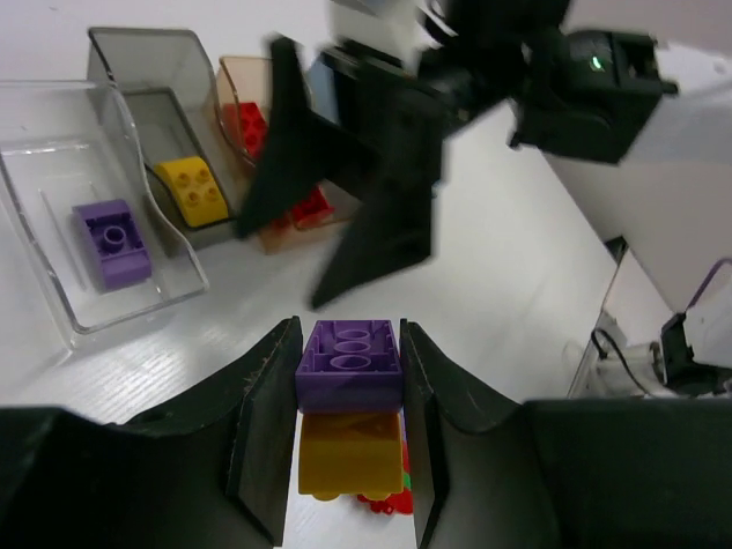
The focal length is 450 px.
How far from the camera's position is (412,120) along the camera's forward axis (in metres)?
0.206

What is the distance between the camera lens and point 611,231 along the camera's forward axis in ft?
2.733

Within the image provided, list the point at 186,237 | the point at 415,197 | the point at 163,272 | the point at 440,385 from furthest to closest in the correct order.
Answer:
the point at 163,272
the point at 186,237
the point at 415,197
the point at 440,385

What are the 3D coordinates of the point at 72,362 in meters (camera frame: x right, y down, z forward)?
(-0.191, 0.057, 0.295)

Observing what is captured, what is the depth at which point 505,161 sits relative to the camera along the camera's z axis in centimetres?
69.9

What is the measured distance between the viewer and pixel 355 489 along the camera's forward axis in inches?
5.27

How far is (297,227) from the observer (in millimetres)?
369

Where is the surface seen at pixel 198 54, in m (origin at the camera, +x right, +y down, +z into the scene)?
(-0.134, -0.176, 0.361)

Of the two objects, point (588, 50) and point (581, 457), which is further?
point (588, 50)

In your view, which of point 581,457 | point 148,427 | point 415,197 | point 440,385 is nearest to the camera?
point 581,457

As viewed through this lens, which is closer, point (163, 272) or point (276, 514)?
point (276, 514)

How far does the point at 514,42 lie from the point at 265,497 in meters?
0.264

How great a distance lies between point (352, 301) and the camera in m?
0.440

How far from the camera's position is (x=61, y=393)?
0.286m

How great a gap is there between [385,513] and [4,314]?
0.317 metres

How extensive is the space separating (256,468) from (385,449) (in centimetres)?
5.6

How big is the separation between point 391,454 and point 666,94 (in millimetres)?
260

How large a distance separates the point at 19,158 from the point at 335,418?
0.320 m

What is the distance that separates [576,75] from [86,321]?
348mm

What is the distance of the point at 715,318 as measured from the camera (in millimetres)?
485

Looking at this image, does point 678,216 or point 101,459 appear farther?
point 678,216

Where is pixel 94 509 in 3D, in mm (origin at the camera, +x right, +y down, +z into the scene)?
(-26, 22, 43)

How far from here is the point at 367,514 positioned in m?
0.374
